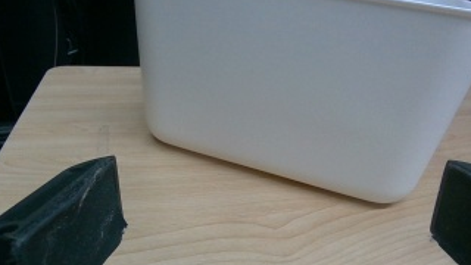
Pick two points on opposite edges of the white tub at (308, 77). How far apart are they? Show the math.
True size ≈ 23.5 cm
Edge pixels: (141, 60), (459, 105)
Size in the image = √((459 − 141)² + (105 − 60)²) = 321 px
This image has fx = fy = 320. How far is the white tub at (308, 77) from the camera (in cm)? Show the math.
Distance = focal length × true size ÷ size in the image = 320 × 23.5 ÷ 321 = 23.4 cm
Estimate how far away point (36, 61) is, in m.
1.184
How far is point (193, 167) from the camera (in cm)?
27.9
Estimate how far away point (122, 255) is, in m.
0.192
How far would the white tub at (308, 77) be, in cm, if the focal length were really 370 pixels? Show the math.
Distance = focal length × true size ÷ size in the image = 370 × 23.5 ÷ 321 = 27.1 cm
